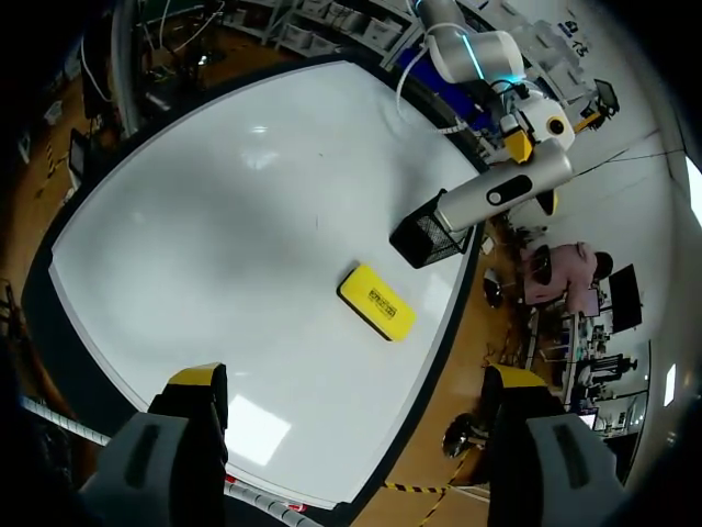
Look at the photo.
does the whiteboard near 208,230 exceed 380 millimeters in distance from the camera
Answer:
no
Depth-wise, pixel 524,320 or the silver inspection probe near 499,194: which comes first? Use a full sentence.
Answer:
Of the two, pixel 524,320 and the silver inspection probe near 499,194, the one nearest the camera is the silver inspection probe near 499,194.
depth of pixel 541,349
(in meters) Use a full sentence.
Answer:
The estimated depth of pixel 541,349 from the camera is 2.163 meters.
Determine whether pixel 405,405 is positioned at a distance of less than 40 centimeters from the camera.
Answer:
yes
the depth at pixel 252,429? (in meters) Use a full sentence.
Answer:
The camera is separated from pixel 252,429 by 0.199 meters.
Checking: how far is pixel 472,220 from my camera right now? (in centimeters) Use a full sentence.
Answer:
The distance from the camera to pixel 472,220 is 25.1 centimeters.
